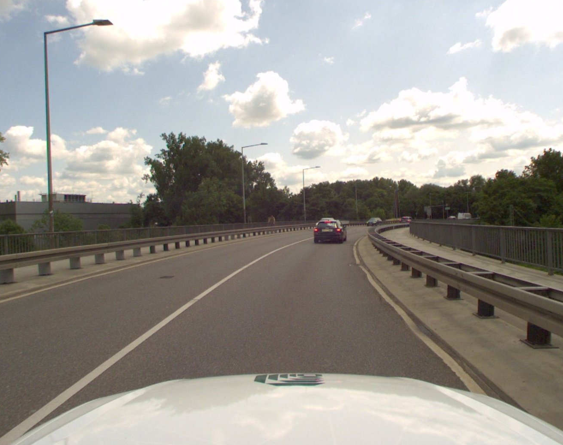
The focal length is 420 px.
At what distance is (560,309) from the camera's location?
432cm

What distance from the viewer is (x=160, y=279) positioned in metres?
10.4

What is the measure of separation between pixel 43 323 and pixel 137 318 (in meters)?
1.33

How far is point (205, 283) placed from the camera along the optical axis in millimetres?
9723

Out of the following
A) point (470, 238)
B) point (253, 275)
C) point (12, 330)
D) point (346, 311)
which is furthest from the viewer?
point (470, 238)

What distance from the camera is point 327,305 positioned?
7337mm

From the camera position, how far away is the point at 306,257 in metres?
16.4

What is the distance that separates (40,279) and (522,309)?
10.2m

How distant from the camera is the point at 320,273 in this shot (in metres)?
11.6

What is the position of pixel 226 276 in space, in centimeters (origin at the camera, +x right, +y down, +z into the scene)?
(-144, 139, 1097)

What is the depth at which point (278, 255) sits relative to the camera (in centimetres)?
1677

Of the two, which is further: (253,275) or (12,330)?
(253,275)

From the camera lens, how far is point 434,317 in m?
6.16

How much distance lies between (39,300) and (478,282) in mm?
7724

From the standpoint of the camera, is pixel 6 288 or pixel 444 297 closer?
pixel 444 297

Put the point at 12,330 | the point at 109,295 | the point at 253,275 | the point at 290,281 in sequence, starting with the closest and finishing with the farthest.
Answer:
1. the point at 12,330
2. the point at 109,295
3. the point at 290,281
4. the point at 253,275

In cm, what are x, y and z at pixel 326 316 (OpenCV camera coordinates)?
(70, 144, 652)

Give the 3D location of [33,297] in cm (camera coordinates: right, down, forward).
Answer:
(-492, 145, 829)

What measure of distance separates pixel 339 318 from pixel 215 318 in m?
1.92

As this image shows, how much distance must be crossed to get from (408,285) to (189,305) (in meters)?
4.60

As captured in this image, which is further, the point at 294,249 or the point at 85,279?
the point at 294,249

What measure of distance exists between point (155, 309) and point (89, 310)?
1122 millimetres

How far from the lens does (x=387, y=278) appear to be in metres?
9.98
